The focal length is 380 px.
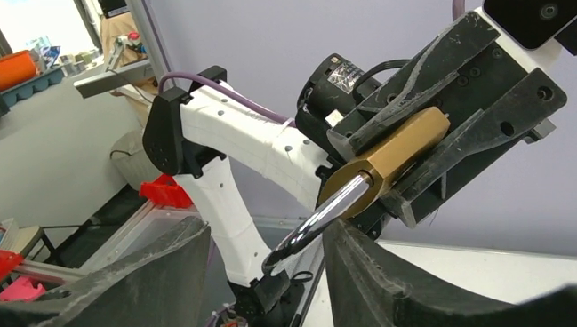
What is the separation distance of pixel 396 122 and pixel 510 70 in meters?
0.099

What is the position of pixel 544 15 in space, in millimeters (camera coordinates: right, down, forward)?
(135, -78, 209)

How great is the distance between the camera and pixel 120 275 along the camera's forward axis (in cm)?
8.2

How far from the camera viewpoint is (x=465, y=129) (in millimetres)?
165

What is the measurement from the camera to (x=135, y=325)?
6.9 cm

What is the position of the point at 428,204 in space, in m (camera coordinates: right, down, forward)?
(0.073, 0.022, 0.201)

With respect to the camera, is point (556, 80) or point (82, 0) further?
point (82, 0)

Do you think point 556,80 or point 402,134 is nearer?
point 402,134

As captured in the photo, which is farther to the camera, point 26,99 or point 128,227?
point 26,99

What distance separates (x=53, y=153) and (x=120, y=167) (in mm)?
470

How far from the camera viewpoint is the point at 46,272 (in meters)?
0.899

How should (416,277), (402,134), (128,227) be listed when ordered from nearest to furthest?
(416,277) < (402,134) < (128,227)

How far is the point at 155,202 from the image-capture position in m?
1.077

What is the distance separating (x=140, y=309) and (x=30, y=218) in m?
2.638

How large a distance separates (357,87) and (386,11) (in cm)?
35.9

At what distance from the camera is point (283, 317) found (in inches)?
25.07

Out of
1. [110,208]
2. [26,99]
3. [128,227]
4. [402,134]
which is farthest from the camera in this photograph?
[110,208]

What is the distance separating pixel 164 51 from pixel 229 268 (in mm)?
458

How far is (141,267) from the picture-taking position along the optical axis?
0.087 m

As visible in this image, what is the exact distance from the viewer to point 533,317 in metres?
0.039

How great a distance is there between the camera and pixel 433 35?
0.583 metres

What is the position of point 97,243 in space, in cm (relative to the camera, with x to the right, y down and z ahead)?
(-120.1, 49.9, 233.0)

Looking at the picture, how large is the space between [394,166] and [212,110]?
298 millimetres
